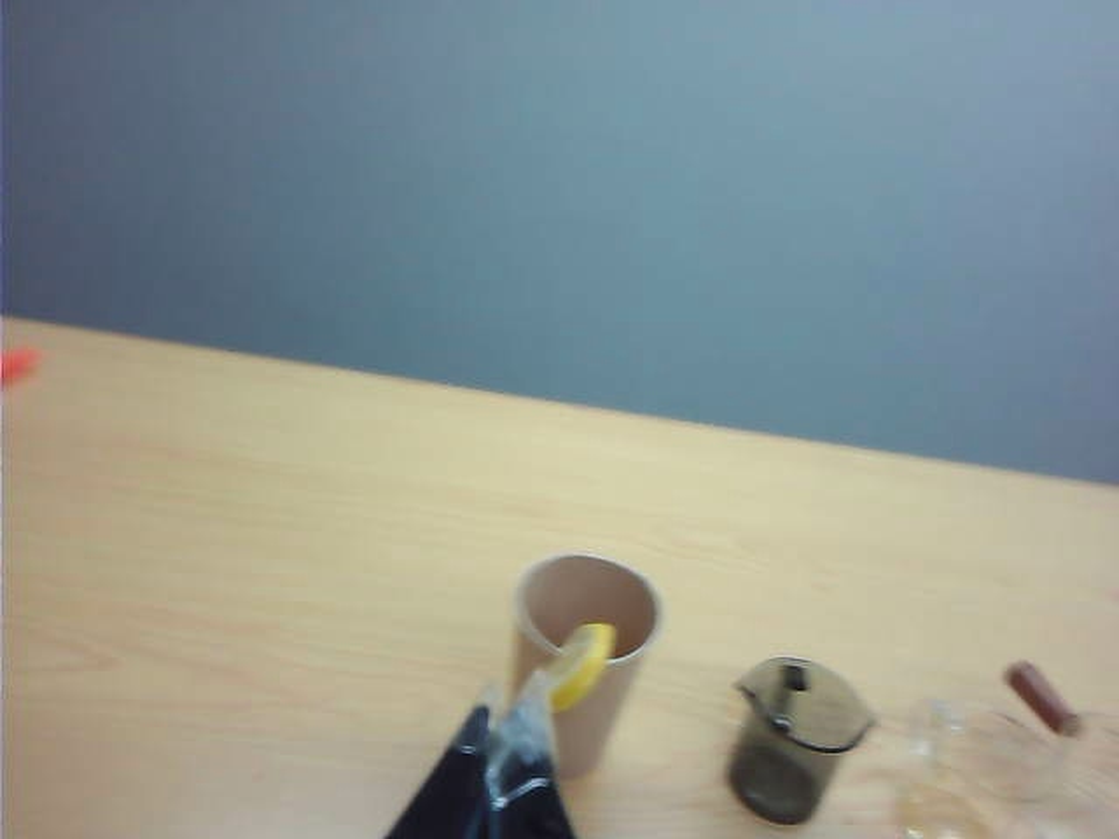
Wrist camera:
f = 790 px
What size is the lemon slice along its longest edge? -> Roughly 41 mm.
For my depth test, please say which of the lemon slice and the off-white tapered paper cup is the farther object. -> The off-white tapered paper cup is farther.
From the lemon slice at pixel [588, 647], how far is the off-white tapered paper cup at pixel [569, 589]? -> Around 79 mm, point to point.
